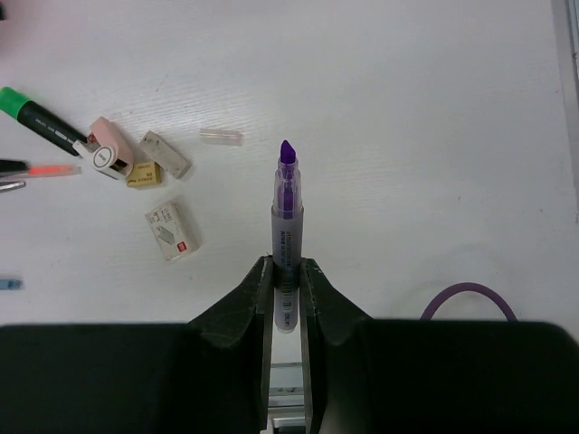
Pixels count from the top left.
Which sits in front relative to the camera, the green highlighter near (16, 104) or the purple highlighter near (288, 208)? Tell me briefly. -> The purple highlighter, it seems.
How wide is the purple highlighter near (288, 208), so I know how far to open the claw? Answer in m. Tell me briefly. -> Maybe 0.010 m.
